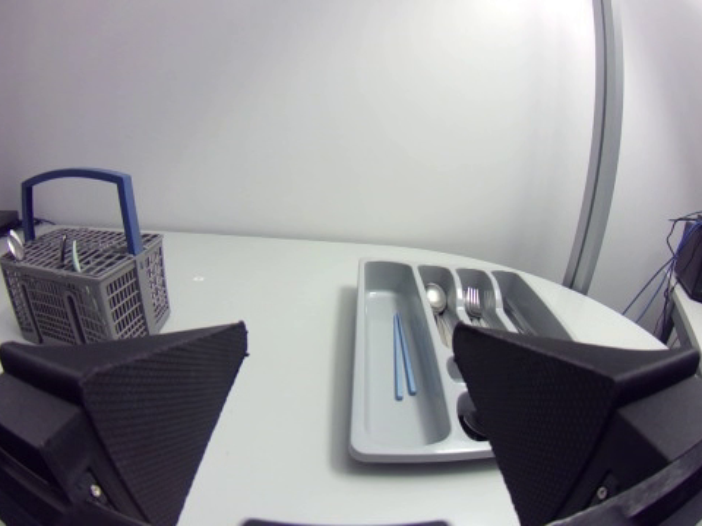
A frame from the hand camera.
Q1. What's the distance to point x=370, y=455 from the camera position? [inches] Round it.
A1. 9

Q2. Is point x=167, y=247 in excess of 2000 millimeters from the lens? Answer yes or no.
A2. no

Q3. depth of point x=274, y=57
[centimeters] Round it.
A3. 65

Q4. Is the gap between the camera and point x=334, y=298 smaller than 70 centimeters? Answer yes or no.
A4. yes

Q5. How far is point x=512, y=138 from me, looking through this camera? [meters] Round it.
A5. 0.74

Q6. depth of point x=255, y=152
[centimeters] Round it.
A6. 74

